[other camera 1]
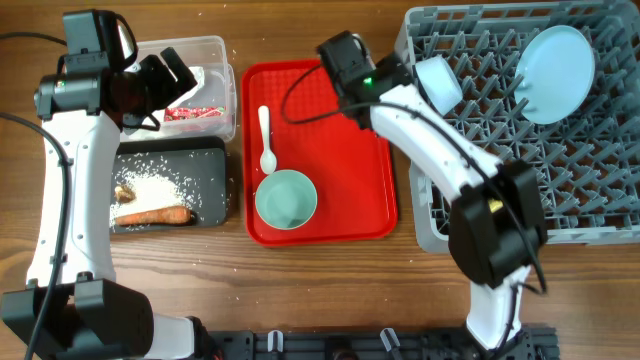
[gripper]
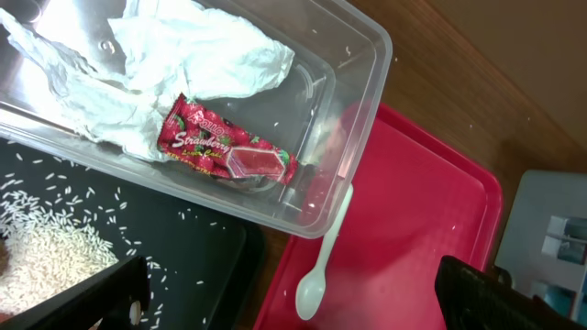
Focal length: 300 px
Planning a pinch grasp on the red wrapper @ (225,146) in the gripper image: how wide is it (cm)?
roughly 5.1 centimetres
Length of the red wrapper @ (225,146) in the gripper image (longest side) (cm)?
roughly 13.2 centimetres
